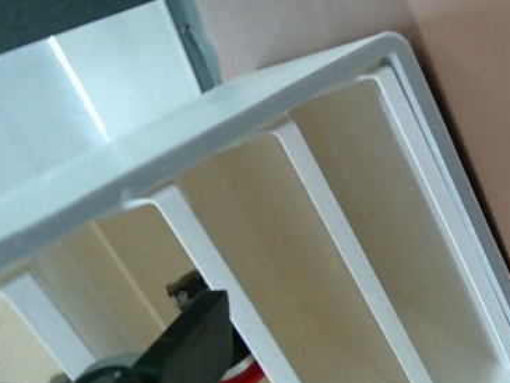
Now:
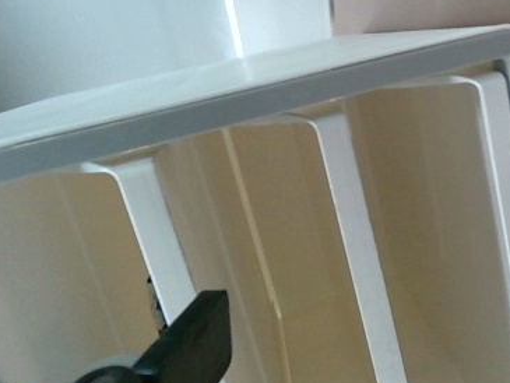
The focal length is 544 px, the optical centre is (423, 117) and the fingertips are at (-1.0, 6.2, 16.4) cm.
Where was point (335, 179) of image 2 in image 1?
[304, 174]
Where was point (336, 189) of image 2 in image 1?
[307, 183]
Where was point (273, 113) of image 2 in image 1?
[241, 135]
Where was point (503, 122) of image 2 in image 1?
[401, 102]
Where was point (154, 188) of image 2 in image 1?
[185, 206]
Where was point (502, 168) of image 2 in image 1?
[411, 137]
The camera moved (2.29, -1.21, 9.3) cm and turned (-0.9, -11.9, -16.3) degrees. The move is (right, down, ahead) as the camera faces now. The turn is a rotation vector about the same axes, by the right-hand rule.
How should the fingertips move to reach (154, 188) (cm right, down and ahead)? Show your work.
Match in image 1: (185, 206)
Lens distortion: small
Without the rotation = (185, 206) rotated by (0.9, 11.9, 16.3) degrees = (296, 141)
Parallax in x = 296 - 154 = 142 px
Pixels from centre = 296 - 423 = -127 px
Depth = (focal length × move right - pixels from centre × move ahead) / parallax = (544 × 2.29 - (-127) × 9.3) / 142 = (1245.76 - (-1181.1)) / 142 = 2426.86 / 142 = 17.1 cm
Right of the camera = (x - centre x) × depth / focal length = (154 - 423) × 17.1 / 544 = -8.5 cm
Down from the camera = (y - centre y) × depth / focal length = (188 - 117) × 17.1 / 544 = 2.2 cm
From the fingertips = (right, down, depth) - fingertips = (-8.5, 2.2, 17.1) - (-1.0, 6.2, 16.4) = (-7.5, -4.0, 0.7) cm
Between the fingers? no
